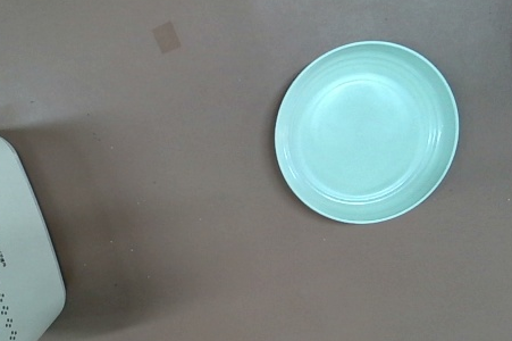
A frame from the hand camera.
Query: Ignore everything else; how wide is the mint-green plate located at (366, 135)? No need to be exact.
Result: I'd estimate 0.20m.
